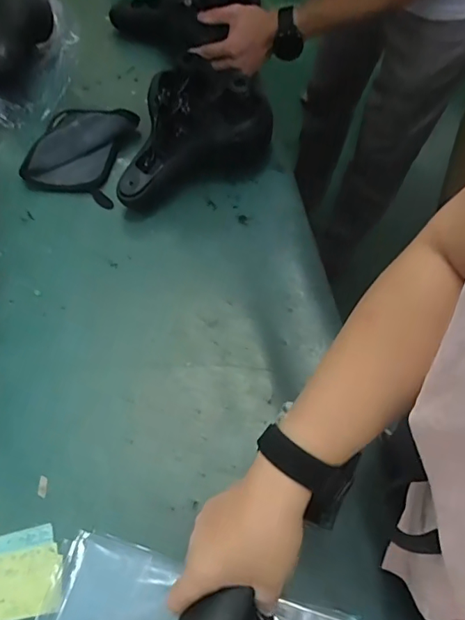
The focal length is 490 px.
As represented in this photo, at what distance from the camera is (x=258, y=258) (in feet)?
2.151

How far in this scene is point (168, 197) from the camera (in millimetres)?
692

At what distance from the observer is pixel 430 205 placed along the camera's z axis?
1251 millimetres

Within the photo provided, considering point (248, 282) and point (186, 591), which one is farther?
point (248, 282)

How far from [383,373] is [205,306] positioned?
1.050 ft

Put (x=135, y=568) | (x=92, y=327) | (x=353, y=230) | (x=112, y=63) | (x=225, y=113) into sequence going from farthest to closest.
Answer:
(x=353, y=230) > (x=112, y=63) > (x=225, y=113) > (x=92, y=327) > (x=135, y=568)

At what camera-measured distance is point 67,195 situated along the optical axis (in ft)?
2.340

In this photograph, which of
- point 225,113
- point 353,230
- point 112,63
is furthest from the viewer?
point 353,230

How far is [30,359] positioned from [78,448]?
0.130 metres

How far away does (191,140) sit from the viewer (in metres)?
0.676

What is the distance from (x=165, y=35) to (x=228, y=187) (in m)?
0.321

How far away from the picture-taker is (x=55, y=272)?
64.1 cm

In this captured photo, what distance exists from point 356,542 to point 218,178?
1.623ft

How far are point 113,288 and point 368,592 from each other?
0.447 meters

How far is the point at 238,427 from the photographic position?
53.8cm

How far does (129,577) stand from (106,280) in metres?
0.355

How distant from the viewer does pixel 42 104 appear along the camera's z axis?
782mm

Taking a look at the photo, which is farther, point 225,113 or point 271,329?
point 225,113

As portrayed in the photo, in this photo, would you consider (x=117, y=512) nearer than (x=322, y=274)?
Yes

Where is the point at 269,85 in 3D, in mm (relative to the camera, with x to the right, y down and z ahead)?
(86, -537, 1247)

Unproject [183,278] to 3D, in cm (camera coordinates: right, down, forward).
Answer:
(-6.4, -4.0, 64.2)

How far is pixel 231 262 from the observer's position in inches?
25.67

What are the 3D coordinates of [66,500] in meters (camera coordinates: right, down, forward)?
(-0.176, 0.201, 0.497)
